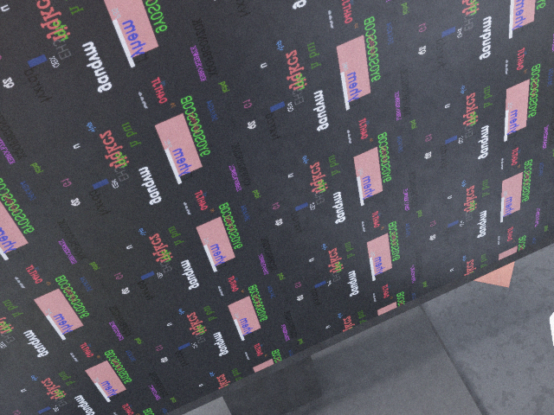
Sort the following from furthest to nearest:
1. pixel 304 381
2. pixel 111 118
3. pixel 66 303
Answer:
pixel 304 381
pixel 66 303
pixel 111 118

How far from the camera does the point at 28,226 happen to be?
425mm

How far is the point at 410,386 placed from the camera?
68.1 centimetres

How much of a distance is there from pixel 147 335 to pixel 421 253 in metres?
0.147

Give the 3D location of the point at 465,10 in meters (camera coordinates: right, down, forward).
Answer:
(0.073, -0.076, 0.430)

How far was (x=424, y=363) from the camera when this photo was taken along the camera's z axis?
68.8cm

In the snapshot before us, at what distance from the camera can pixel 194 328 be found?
0.536 meters

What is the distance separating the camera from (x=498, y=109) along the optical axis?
494 mm

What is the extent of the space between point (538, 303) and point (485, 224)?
155 millimetres

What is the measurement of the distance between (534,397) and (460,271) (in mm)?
122

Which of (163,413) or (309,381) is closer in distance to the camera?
(163,413)

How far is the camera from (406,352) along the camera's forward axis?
693mm

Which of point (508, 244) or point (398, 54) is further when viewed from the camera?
point (508, 244)

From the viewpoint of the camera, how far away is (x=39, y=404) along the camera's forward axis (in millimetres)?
532

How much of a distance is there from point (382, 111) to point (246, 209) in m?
0.071

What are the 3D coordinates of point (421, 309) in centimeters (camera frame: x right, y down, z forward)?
(9.1, 6.5, 70.7)

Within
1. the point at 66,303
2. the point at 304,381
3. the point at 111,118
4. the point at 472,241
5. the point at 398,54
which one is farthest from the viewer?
the point at 304,381

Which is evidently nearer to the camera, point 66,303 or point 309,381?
point 66,303

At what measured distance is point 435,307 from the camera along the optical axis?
71.7 cm

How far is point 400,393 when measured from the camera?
68.0 centimetres

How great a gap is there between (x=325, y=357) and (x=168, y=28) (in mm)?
367

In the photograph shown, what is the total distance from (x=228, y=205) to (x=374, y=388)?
256mm

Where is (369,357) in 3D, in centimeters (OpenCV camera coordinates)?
(5.7, 9.4, 69.5)
